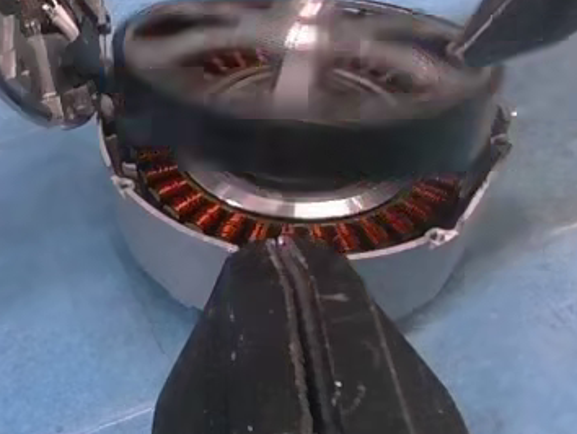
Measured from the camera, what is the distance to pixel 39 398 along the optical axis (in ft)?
0.423

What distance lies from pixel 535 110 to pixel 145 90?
12.9 centimetres

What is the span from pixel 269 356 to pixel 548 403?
0.086 metres

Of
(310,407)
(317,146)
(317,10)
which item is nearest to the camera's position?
(310,407)

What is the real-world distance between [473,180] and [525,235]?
3.2 centimetres

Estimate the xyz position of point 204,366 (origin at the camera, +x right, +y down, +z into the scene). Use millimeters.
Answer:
(-9, 16, 70)

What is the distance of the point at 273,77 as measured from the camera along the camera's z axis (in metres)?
0.149

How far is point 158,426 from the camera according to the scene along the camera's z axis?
0.067 meters

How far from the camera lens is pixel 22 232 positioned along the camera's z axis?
161 mm

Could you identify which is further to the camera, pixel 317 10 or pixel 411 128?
pixel 317 10

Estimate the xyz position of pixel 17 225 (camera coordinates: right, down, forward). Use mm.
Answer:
(-72, 2, 163)

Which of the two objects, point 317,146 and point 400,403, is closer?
point 400,403

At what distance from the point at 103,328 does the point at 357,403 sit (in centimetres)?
9.1

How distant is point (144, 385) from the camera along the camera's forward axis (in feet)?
0.434

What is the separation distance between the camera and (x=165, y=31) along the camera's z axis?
5.78 inches

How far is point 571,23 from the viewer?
0.109 m

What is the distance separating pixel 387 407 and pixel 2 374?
0.323 ft

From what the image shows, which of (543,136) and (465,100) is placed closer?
(465,100)

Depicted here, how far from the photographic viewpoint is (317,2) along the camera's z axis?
165mm

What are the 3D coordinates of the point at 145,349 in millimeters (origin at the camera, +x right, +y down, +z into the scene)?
(-31, 29, 138)

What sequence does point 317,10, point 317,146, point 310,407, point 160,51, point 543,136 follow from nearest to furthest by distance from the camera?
point 310,407
point 317,146
point 160,51
point 317,10
point 543,136

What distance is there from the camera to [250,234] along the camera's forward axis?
0.132 metres

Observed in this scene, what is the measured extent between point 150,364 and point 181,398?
7.1cm
